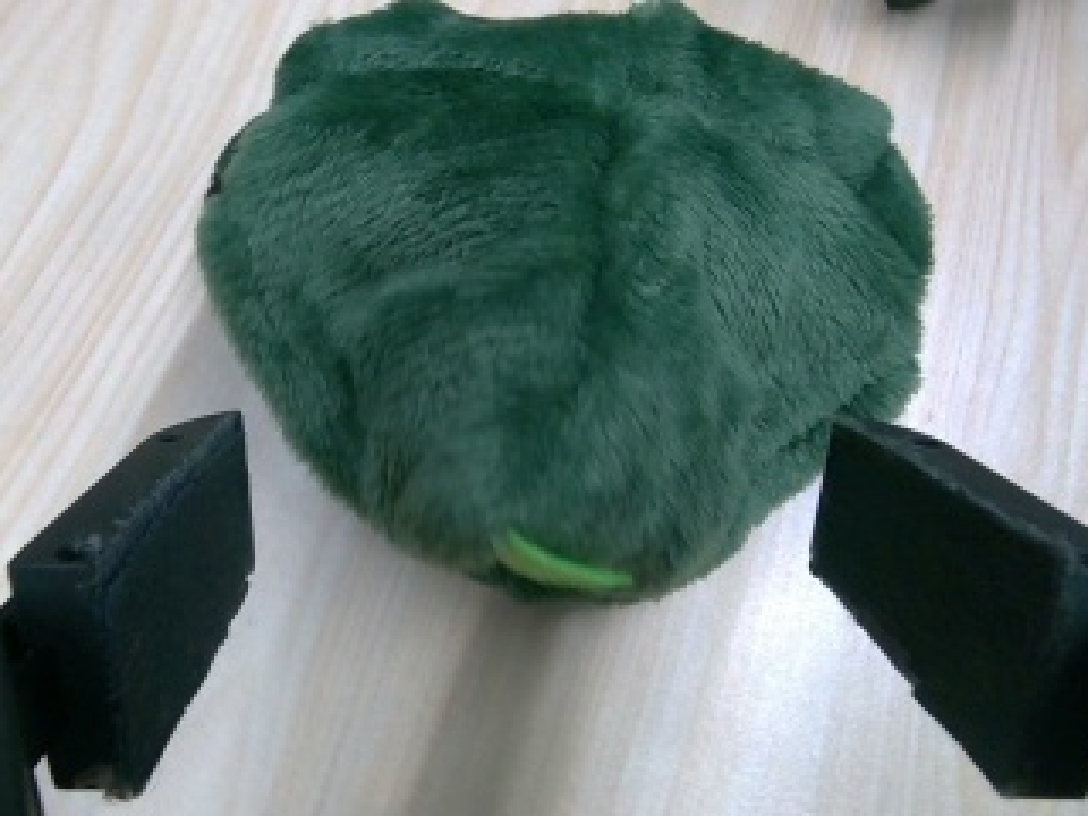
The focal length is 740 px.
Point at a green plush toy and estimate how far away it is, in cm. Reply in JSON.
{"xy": [566, 222], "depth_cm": 12.5}
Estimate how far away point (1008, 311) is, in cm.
19.9
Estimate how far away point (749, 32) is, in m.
0.235
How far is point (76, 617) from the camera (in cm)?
6.5
